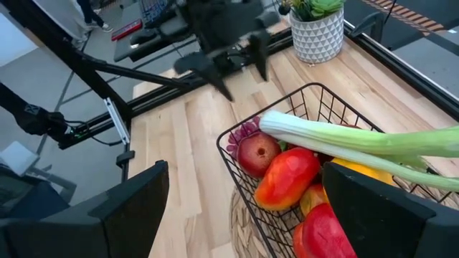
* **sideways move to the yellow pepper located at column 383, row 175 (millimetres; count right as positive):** +167
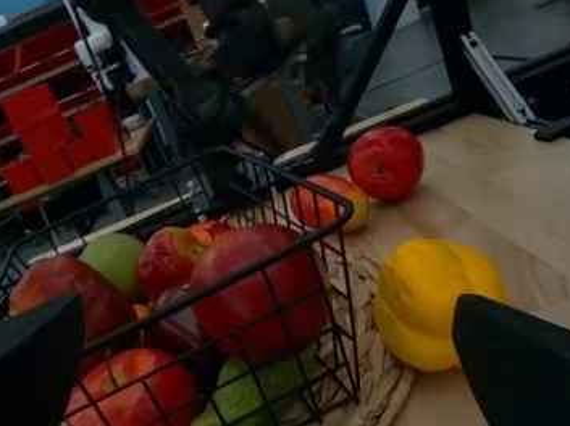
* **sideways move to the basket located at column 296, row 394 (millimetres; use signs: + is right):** +29
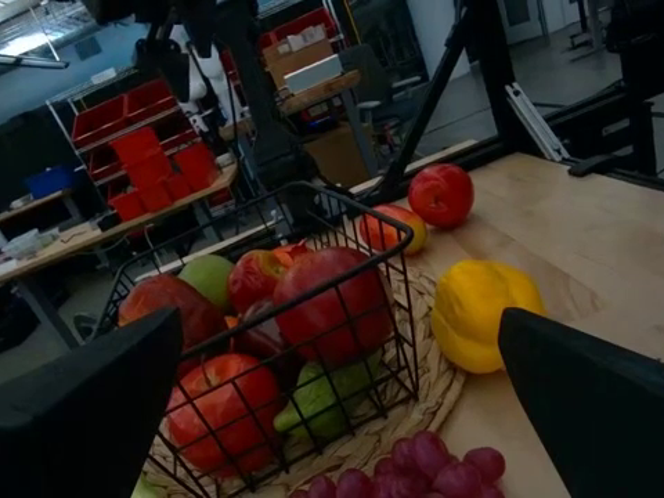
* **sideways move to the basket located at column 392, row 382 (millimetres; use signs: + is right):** +51
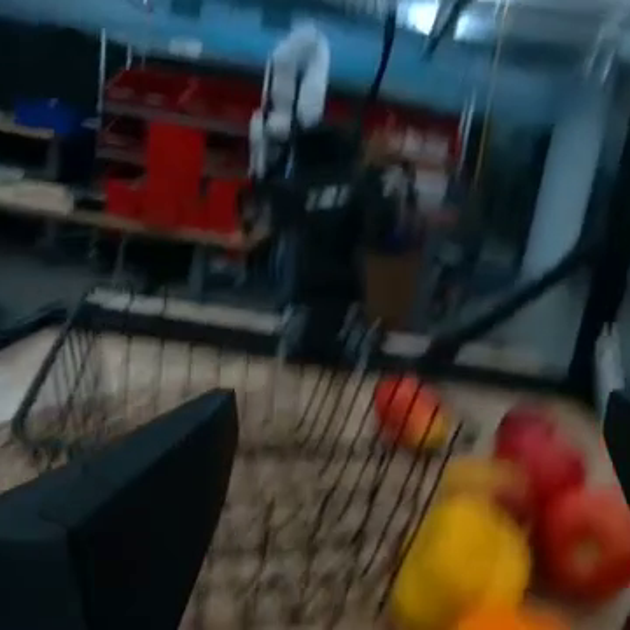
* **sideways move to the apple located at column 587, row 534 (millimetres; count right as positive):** +129
